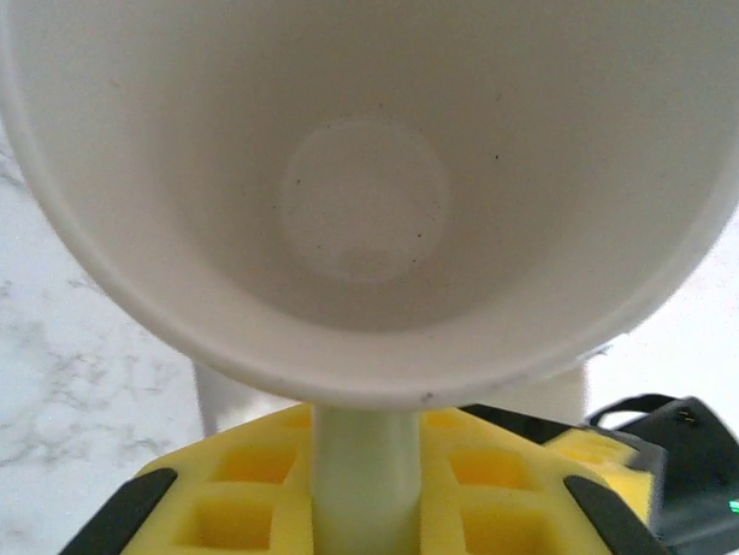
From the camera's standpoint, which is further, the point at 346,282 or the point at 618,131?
the point at 346,282

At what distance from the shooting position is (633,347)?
631 mm

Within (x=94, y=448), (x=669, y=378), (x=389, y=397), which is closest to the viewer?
(x=389, y=397)

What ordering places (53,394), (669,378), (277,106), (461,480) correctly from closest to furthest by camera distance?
(461,480), (277,106), (53,394), (669,378)

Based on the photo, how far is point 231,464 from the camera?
0.07m

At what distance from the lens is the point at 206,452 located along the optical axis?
0.226 ft

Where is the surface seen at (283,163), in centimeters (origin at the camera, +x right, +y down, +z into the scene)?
(-2.4, -3.1, 12.9)

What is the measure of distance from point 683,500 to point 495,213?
0.19 m

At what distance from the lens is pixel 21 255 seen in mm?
383

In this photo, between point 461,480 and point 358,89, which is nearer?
point 461,480

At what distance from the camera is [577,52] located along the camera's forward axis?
8.1cm

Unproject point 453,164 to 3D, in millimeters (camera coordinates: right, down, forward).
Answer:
(23, -30, 127)

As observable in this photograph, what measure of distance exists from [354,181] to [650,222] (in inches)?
3.46

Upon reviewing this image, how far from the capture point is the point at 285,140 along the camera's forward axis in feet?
0.41

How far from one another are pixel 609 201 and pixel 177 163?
0.238 ft

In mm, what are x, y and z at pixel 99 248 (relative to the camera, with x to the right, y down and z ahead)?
(-30, -3, 52)

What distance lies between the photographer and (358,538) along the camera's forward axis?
0.06 metres

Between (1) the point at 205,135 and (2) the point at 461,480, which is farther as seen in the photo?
(1) the point at 205,135

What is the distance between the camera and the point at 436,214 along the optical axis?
134mm

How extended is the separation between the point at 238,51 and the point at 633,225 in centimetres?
8.1

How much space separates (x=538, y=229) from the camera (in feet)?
0.29

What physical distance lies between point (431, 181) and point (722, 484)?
0.19 m
